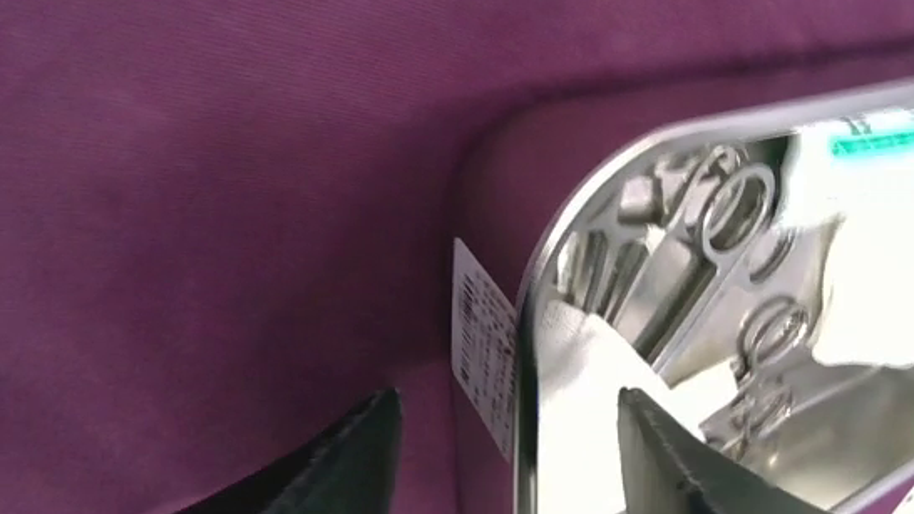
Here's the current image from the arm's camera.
Is the cloth @ (255,74) further left than the gripper is? Yes
If I'm looking through this camera, how far away is the small white label @ (486,317) (cm)? About 12.2 centimeters from the camera.
how much to nudge the hand left or right for the small white label @ (486,317)
Report lengths in cm. I'd say 0.3 centimeters left.
how far do I still have to push forward to be even with the cloth @ (255,74)
Report lengths in cm. Close to 1.6 centimeters.
